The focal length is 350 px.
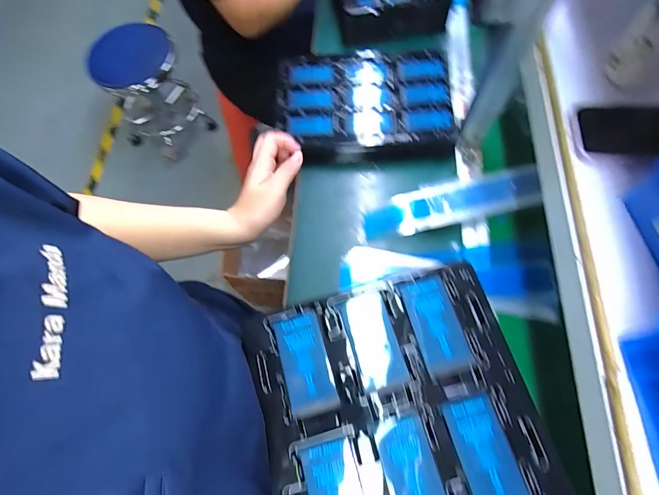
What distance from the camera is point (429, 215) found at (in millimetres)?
591

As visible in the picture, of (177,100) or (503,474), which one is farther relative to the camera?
(177,100)

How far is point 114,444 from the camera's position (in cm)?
16.3

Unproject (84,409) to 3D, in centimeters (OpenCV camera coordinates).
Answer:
(-11.2, 7.4, 16.0)

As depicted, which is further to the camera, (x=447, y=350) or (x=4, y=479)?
(x=447, y=350)

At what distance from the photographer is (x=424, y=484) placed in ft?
0.926

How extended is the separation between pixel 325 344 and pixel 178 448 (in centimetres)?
16.4

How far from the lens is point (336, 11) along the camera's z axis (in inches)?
31.40

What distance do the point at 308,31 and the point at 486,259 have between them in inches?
25.42

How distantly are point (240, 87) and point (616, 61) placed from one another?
0.823 m

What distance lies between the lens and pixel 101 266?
199 millimetres

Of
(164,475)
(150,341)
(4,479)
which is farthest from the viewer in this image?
(150,341)

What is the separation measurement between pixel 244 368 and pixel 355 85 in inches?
24.01

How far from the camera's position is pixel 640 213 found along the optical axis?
1.130 feet

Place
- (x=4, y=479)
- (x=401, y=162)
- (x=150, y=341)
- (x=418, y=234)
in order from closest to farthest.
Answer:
1. (x=4, y=479)
2. (x=150, y=341)
3. (x=418, y=234)
4. (x=401, y=162)

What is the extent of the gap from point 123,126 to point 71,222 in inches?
62.09

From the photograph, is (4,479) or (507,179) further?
(507,179)

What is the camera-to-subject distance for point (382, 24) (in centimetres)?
74.1

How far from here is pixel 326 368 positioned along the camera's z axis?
32.2 cm

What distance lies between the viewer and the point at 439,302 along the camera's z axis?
0.331 m

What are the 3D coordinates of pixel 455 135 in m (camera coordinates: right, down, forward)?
(0.229, -0.203, 0.635)

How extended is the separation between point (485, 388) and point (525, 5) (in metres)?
0.447

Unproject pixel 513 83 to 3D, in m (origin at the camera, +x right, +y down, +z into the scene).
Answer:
(0.281, -0.249, 0.535)
